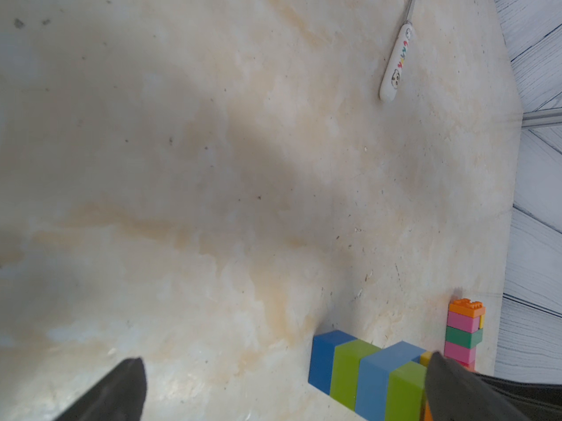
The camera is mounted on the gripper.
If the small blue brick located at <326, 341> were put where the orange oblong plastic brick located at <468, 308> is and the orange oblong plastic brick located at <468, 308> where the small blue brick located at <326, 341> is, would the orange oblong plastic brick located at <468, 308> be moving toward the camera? yes
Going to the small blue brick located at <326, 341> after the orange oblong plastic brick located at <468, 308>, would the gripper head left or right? left
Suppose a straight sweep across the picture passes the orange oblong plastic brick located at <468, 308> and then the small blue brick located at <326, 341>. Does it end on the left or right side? left
